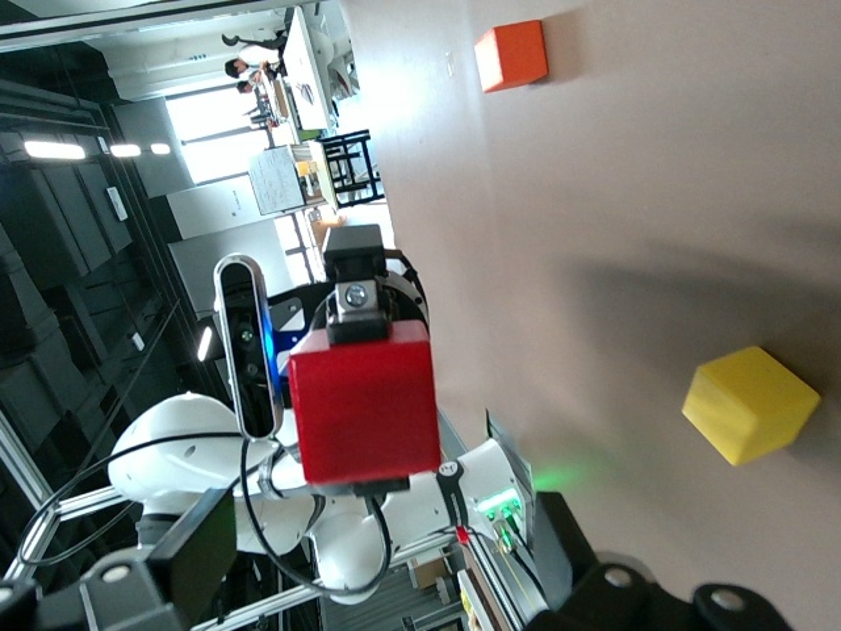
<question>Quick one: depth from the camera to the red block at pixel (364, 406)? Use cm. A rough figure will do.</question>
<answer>25 cm</answer>
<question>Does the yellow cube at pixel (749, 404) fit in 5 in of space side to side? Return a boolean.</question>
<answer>true</answer>
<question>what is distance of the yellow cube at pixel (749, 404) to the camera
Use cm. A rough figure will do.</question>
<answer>30 cm</answer>
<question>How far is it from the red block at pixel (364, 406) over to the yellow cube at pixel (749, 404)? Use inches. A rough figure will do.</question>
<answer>9 in</answer>
